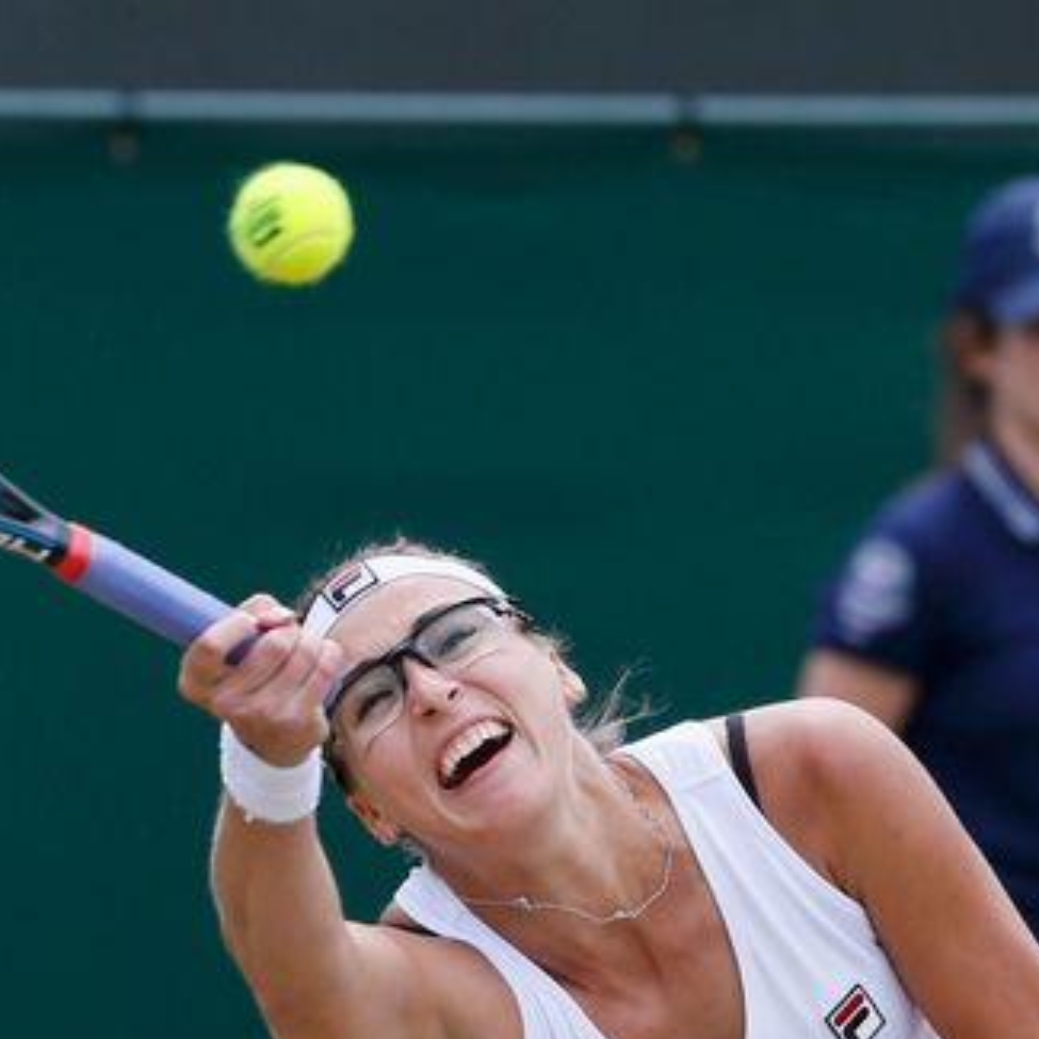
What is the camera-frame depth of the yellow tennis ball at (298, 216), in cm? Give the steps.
Opposite edges: (226, 224), (355, 224)
Physical size parallel to the image plane ≈ 13.8 cm
Size in the image = 355 − 226 = 129 px
Focal length ≈ 8800 px
Distance from the camera = focal length × physical size / size in the image = 8800 × 13.8 / 129 = 941.4 cm
